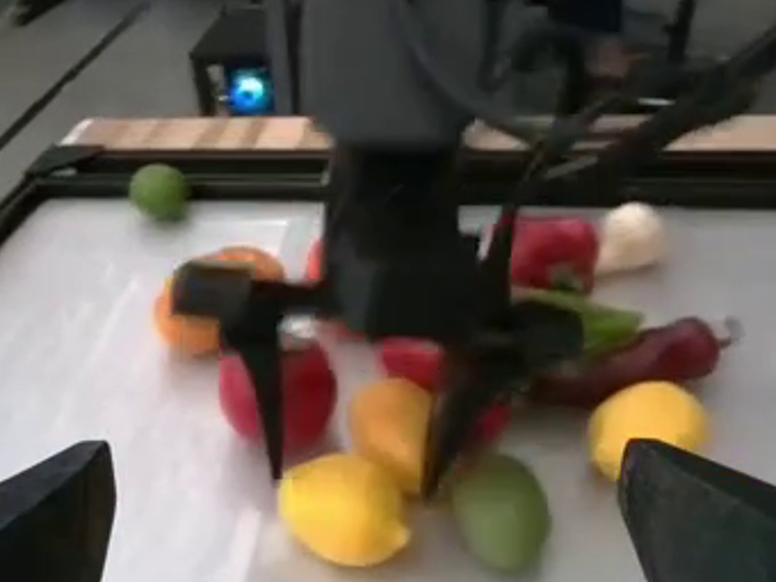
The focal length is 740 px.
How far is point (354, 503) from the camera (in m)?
0.348
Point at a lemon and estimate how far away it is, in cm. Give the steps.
Pixel: (341, 500)
Edge pixels: (279, 510), (402, 510)
Size in the image = 402 - 279 = 123 px
True size ≈ 5.9 cm
Distance = focal length * true size / size in the image = 740 * 5.9 / 123 = 35.5 cm
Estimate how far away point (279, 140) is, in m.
0.750
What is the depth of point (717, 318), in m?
0.491
